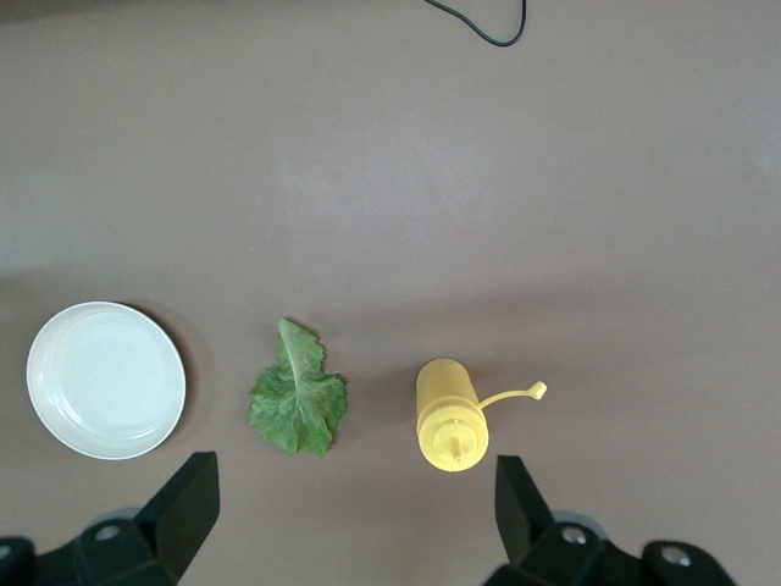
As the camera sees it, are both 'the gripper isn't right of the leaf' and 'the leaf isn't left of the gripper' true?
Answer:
no
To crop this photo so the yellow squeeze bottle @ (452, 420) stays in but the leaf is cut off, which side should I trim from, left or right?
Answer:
left
